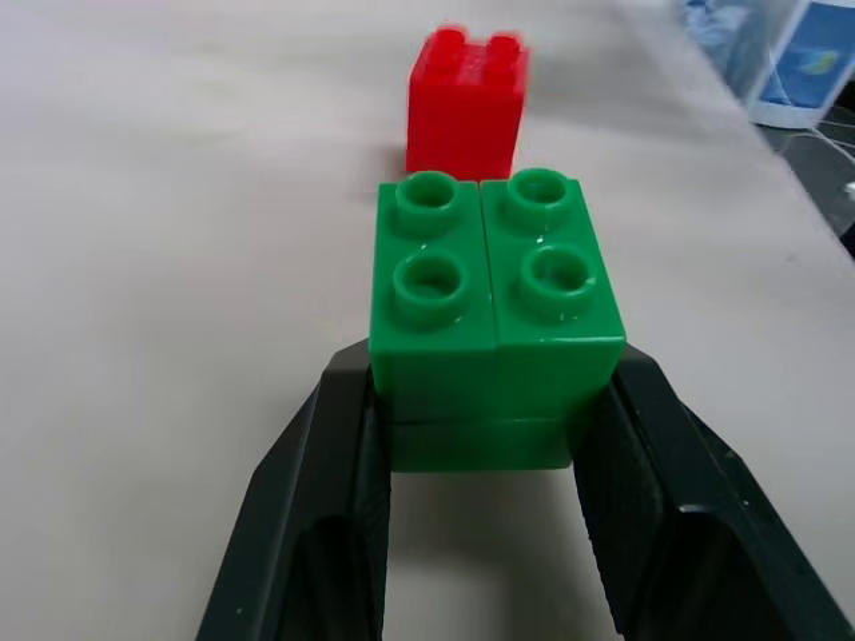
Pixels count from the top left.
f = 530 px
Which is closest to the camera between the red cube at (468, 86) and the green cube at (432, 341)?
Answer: the green cube
